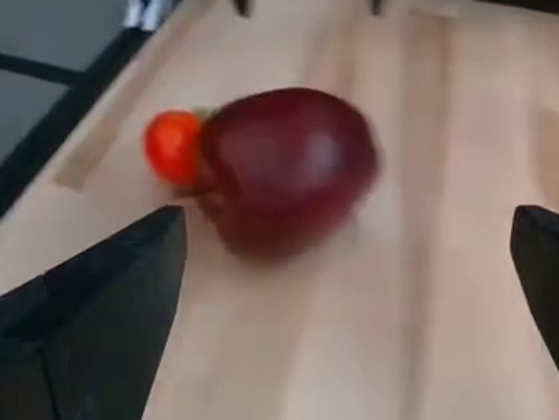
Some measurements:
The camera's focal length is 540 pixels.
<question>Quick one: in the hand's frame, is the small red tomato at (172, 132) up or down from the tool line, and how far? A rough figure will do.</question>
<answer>down 1 inch</answer>
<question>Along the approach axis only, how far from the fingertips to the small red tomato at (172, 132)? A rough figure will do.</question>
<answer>5 inches</answer>
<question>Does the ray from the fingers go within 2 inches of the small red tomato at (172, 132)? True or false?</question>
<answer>false</answer>
